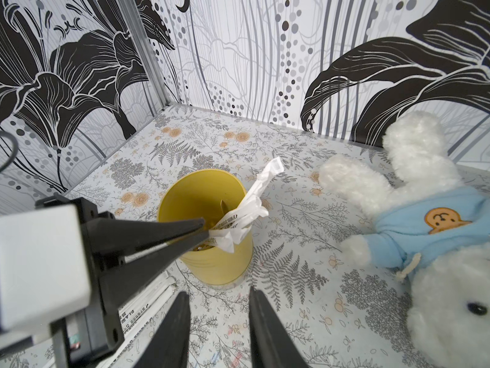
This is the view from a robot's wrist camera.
- What is the depth gap between the gripper fingertips and the small mustard-yellow cylindrical cup at pixel column 193, row 198, along the approach direction only?
- 208 millimetres
- What distance lies between the blue shirt at pixel column 454, row 219 and the tips of the gripper?
- 315 millimetres
- Determine the left-right offset of the small mustard-yellow cylindrical cup at pixel column 193, row 198 from the fingertips.
- 43 millimetres left
